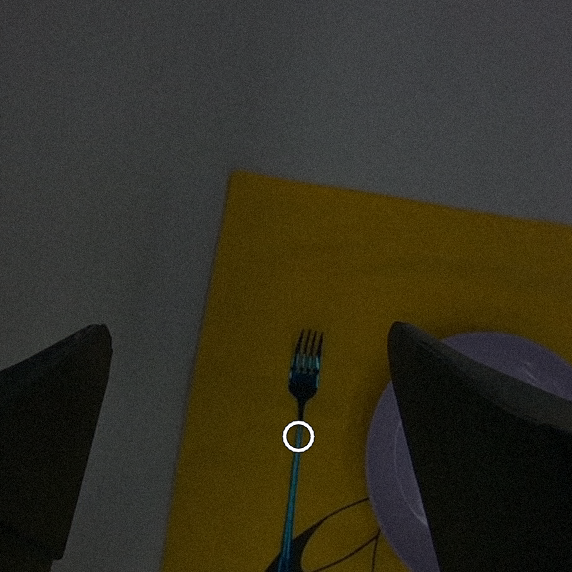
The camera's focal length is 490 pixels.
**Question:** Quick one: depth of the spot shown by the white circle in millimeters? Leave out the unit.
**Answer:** 382

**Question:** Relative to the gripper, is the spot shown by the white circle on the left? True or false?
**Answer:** false

